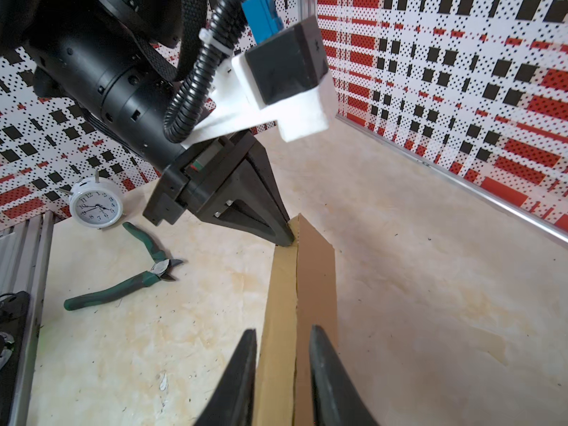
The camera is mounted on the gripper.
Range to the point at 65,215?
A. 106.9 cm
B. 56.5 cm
B
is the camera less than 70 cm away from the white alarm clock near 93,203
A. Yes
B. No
A
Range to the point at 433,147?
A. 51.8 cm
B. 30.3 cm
A
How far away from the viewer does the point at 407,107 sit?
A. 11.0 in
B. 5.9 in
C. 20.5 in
C
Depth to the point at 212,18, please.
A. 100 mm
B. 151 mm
A
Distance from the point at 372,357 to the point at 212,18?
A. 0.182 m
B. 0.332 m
B
